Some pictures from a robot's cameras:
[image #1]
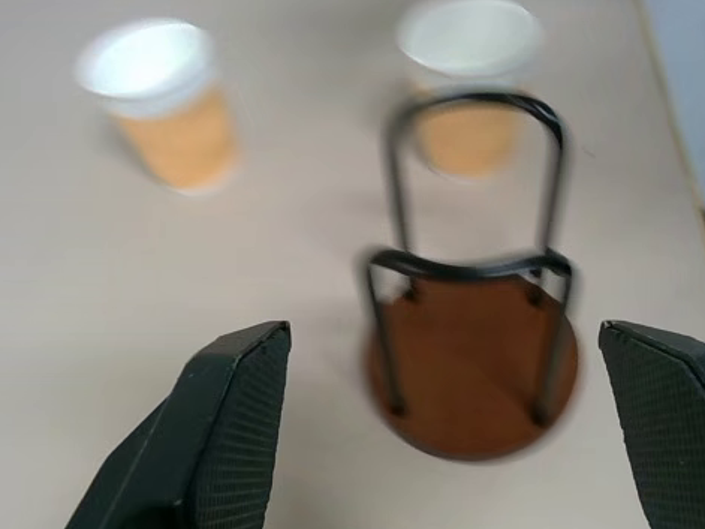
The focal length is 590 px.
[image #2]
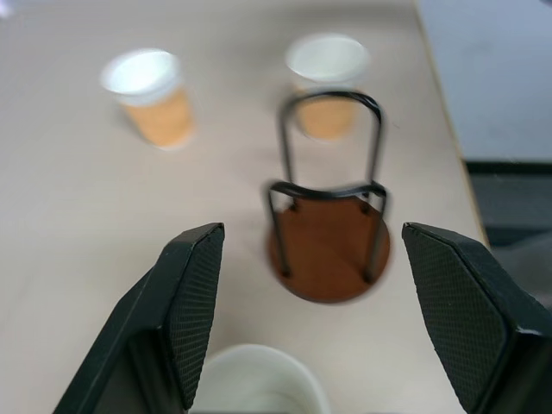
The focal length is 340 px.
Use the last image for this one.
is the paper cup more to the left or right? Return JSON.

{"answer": "left"}

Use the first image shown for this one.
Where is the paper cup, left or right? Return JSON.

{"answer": "left"}

